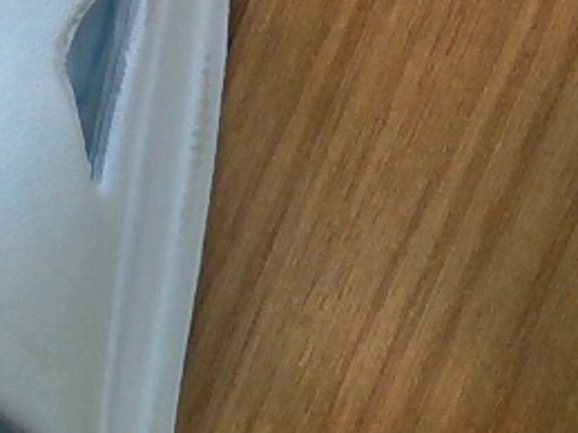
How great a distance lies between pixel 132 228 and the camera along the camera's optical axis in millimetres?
114

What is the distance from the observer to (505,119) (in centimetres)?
12.5

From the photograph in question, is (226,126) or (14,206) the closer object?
(14,206)

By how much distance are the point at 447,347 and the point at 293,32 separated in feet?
0.168

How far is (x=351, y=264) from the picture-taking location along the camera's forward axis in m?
0.131

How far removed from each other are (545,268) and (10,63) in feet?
0.249

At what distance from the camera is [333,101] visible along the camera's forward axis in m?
0.131

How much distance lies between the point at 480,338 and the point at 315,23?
0.169 feet

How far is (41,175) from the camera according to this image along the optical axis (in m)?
0.096

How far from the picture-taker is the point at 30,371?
0.313 ft

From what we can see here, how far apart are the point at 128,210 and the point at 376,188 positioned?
0.037 meters

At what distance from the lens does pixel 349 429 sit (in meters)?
0.133

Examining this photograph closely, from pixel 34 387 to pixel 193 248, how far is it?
35mm

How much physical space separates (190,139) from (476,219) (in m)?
0.042

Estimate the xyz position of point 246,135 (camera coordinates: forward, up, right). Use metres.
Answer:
(0.134, 0.012, -0.006)

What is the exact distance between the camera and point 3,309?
92 mm

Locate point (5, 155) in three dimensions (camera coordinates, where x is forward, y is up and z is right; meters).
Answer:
(0.092, 0.006, -0.030)

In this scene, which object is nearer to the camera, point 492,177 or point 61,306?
point 61,306

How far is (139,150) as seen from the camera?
4.40 inches

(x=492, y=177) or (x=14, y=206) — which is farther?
(x=492, y=177)

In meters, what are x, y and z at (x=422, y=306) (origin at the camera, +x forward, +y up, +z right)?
(0.129, -0.013, 0.019)
